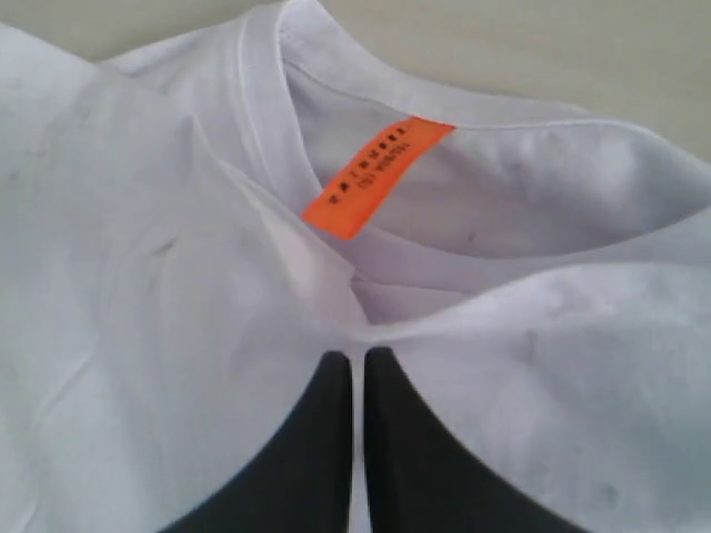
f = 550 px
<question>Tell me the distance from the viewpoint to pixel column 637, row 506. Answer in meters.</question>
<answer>0.135 m</answer>
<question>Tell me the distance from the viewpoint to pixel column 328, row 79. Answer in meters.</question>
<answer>0.200 m</answer>
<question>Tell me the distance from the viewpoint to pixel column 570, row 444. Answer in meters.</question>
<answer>0.144 m</answer>
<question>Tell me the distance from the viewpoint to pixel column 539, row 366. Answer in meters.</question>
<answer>0.151 m</answer>
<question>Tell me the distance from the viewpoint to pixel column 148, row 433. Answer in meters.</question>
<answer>0.191 m</answer>
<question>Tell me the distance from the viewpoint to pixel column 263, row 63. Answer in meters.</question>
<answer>0.206 m</answer>
